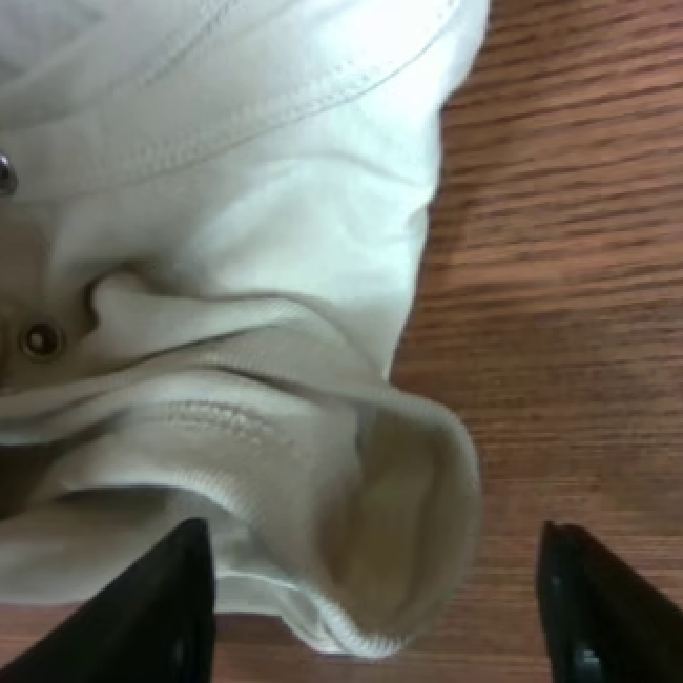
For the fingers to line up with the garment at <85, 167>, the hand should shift six centimetres left.
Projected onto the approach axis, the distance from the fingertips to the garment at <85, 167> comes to five centimetres.
